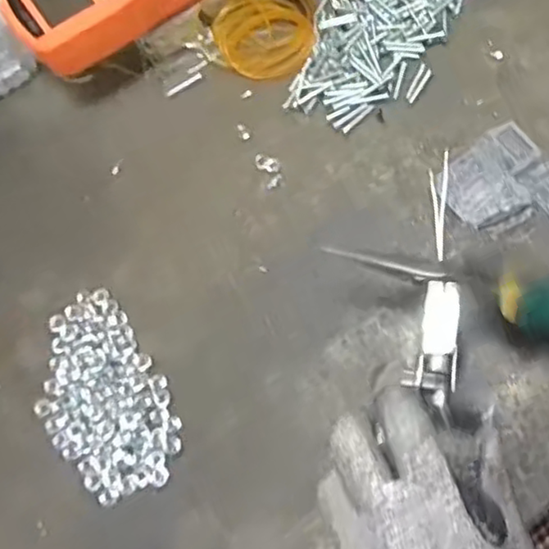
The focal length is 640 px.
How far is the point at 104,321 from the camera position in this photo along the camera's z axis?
414mm

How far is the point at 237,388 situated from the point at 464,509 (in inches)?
5.84

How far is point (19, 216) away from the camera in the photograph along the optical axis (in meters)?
0.444

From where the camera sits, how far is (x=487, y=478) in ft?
1.027

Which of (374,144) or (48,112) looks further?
(48,112)

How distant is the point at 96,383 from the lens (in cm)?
40.5

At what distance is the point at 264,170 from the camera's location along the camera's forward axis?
41.6 cm

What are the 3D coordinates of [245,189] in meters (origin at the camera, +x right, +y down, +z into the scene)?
(-0.016, -0.055, 0.416)

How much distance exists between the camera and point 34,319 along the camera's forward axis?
16.76 inches

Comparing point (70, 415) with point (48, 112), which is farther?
point (48, 112)

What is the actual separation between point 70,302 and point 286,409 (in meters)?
0.141

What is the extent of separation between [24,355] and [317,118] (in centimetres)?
21.2

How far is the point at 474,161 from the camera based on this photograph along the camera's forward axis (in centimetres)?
38.3

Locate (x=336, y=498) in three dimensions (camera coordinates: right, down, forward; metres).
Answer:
(0.032, 0.096, 0.317)

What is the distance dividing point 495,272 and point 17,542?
0.272 meters

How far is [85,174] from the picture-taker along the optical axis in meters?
0.443

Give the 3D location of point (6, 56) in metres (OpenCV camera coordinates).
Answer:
(-0.170, -0.147, 0.456)

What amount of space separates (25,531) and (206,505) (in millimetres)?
88

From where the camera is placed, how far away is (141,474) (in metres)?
0.390

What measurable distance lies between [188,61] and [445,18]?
0.586 ft
